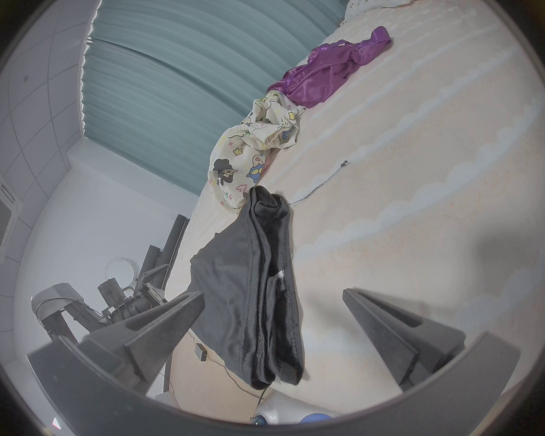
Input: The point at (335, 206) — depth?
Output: about 13.6 cm
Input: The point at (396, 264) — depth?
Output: about 7.6 cm
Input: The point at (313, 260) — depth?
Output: about 12.9 cm
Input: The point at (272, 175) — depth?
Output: about 27.2 cm
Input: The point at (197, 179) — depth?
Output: about 224.5 cm
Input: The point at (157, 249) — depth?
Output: about 191.2 cm
